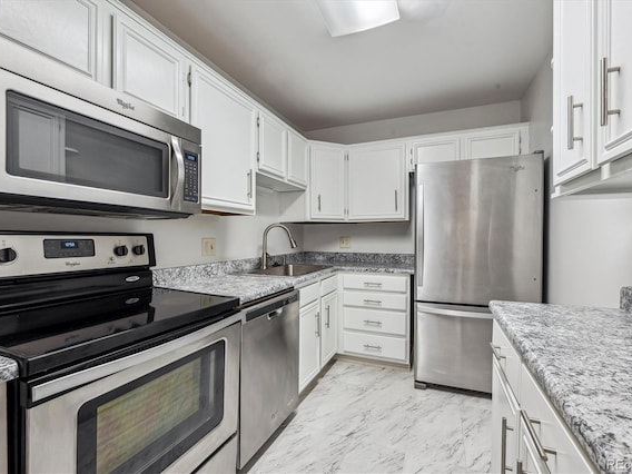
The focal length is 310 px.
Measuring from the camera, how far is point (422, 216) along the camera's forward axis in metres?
2.28

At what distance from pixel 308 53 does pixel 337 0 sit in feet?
2.04

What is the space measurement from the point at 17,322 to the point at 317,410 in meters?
1.69

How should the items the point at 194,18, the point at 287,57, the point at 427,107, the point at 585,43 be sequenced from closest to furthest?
the point at 585,43 < the point at 194,18 < the point at 287,57 < the point at 427,107

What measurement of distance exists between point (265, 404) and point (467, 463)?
108 centimetres

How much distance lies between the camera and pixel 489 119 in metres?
2.88

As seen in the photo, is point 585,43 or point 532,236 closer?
point 585,43

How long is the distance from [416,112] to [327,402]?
2.75 m

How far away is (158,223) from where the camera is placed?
176 centimetres

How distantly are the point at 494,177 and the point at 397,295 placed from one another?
1.16 meters

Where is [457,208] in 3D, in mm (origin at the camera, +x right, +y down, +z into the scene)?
(1023, -205, 2196)

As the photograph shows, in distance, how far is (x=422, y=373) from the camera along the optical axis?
2328mm

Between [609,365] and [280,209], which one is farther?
[280,209]

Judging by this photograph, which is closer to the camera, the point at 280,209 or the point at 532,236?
the point at 532,236

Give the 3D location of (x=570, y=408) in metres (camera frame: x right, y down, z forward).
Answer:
(0.42, 0.28, 0.50)

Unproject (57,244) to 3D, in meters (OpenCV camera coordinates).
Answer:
(-0.99, 0.03, 1.21)

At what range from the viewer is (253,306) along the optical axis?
150 cm

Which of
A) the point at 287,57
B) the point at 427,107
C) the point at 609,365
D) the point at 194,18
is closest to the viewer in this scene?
the point at 609,365

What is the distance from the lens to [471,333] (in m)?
2.18

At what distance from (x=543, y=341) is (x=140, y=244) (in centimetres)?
165

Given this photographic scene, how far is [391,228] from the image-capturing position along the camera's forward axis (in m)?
3.17

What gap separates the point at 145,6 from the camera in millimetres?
1672

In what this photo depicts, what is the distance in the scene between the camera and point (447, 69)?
89.7 inches
